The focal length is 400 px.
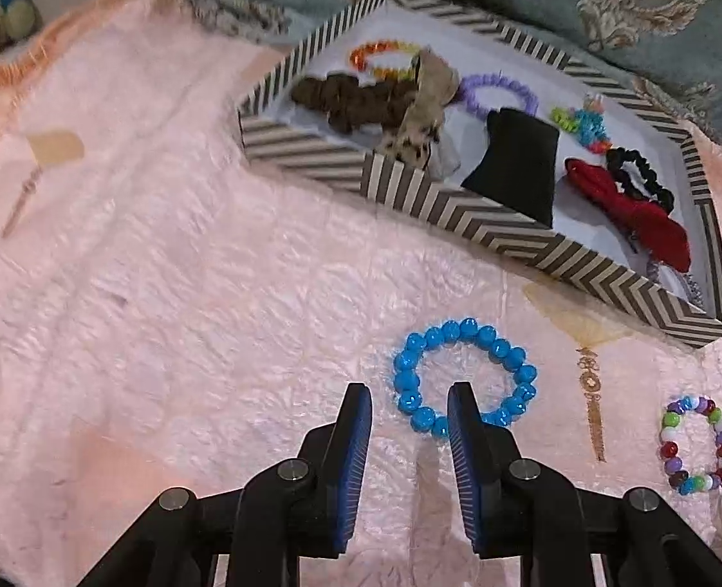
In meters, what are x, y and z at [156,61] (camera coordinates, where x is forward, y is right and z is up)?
(0.267, -0.185, 0.198)

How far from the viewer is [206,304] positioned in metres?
0.167

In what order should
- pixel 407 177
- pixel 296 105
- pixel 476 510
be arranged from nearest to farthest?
pixel 476 510 < pixel 407 177 < pixel 296 105

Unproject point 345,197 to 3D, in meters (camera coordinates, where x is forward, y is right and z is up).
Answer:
(0.214, -0.009, 0.053)

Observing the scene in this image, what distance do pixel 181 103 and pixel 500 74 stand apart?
25.7 cm

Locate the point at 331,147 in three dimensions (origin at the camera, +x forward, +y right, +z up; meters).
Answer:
(0.189, -0.016, 0.073)

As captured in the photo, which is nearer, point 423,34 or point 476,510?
point 476,510

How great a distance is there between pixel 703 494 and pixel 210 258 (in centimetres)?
30.3

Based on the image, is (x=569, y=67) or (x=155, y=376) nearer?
(x=155, y=376)

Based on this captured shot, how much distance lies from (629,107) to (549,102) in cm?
9.2

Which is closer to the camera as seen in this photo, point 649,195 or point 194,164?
point 194,164

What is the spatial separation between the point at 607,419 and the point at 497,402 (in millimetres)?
66

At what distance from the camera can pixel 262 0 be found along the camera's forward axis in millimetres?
295

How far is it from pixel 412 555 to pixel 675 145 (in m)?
0.412

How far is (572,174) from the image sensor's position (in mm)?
212

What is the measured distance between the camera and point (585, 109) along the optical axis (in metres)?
0.269

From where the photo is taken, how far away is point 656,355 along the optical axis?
18.9 centimetres

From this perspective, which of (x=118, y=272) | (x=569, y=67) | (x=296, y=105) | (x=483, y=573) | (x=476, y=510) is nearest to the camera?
(x=476, y=510)

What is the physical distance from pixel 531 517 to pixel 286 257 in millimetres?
156

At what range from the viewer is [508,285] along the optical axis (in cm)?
20.1

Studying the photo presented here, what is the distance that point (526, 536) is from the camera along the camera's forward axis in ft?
0.198

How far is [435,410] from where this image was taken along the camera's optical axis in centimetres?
16.4

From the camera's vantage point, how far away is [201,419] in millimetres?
146
